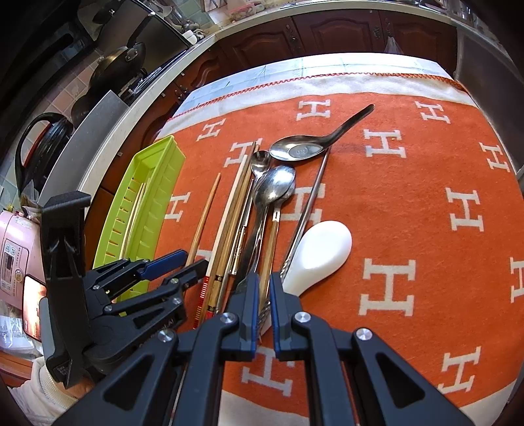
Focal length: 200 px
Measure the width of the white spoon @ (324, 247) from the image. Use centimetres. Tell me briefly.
I'd put it at 3.6 cm.
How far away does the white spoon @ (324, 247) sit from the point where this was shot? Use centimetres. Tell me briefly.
Close to 14.8 cm.
